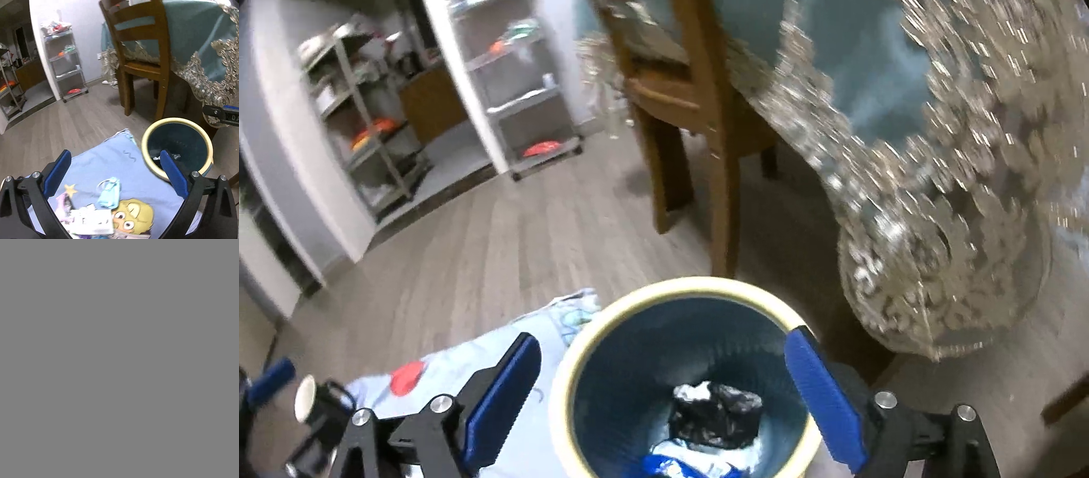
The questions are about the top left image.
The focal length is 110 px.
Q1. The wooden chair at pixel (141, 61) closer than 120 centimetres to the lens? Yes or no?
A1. yes

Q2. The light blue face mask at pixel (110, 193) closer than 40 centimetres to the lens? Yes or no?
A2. yes

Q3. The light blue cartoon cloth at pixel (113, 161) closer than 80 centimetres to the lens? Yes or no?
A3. yes

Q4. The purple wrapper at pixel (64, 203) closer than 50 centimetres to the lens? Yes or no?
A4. yes

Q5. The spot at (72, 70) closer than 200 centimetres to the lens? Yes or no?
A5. yes

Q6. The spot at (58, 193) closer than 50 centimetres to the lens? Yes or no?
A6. yes

